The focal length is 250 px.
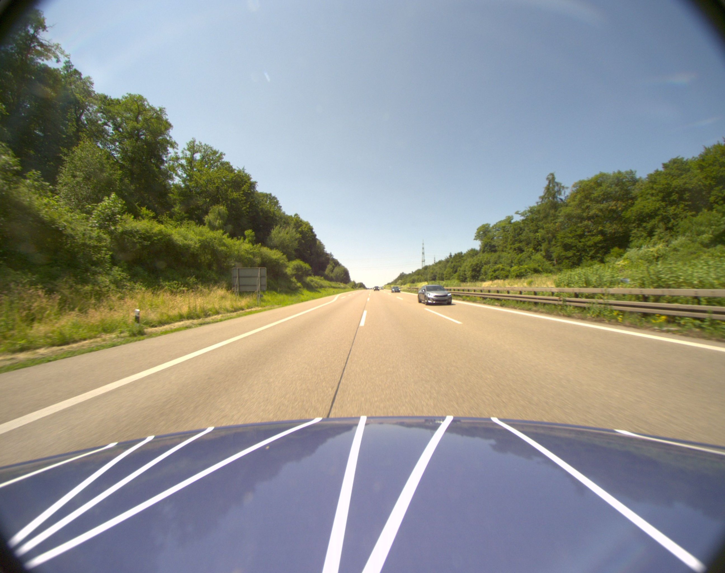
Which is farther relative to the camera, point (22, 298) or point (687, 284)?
point (22, 298)

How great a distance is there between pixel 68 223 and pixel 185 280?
7.48 m

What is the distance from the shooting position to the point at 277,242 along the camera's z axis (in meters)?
61.6

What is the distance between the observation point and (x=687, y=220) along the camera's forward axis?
4180 centimetres

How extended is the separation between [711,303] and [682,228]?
56150 millimetres

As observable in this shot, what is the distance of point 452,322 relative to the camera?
35.2 ft

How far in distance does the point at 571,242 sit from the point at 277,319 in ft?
258

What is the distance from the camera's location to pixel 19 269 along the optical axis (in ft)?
36.0

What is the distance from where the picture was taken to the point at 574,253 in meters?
65.1

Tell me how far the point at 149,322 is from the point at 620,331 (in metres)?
17.7

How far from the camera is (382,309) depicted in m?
17.5

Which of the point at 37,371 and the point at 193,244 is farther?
the point at 193,244

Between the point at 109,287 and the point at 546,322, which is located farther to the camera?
the point at 109,287

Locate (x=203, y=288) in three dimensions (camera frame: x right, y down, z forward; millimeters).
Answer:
(-12934, -42, 20485)

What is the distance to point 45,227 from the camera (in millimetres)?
11661

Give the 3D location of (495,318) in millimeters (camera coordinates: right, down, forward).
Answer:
(5908, 1307, 11422)

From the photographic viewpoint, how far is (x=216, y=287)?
23.0 metres

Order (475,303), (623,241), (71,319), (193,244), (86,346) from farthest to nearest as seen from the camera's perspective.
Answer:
(623,241) → (193,244) → (475,303) → (71,319) → (86,346)

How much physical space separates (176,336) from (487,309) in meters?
15.5

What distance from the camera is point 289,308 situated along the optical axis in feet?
68.9

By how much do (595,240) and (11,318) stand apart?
286ft

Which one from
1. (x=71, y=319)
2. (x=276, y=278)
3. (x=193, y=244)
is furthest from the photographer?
(x=276, y=278)

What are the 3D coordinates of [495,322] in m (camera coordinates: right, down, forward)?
(5.30, 1.34, 10.28)
